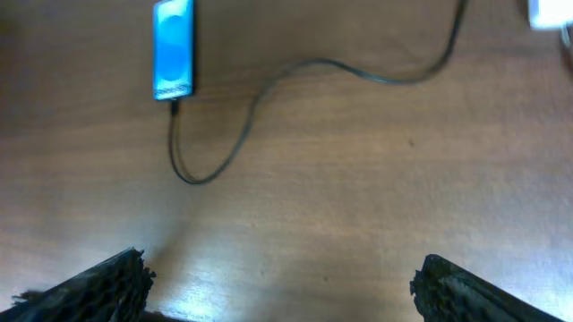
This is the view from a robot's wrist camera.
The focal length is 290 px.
<question>How big is the gap between the gripper tips and the white plug?</question>
<answer>approx. 0.338 m</answer>
